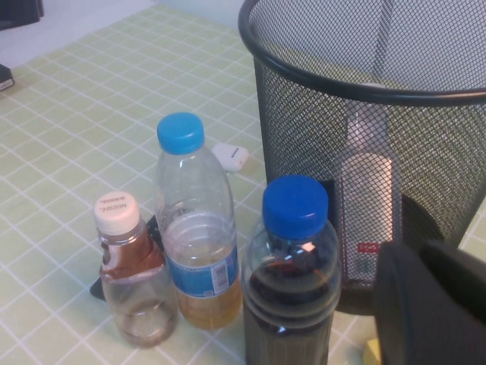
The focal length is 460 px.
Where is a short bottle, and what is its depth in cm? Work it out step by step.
Pixel: (134, 271)
Edge pixels: (100, 276), (165, 261)
Span in pixels = sqrt((165 - 100)^2 + (276 - 261)^2) = 67 px
True span: about 5.2 cm
Distance from the camera = focal length * true span / span in pixels = 460 * 5.2 / 67 = 35.7 cm
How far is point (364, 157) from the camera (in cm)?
32.3
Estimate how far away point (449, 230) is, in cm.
38.2
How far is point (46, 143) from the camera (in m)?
0.695
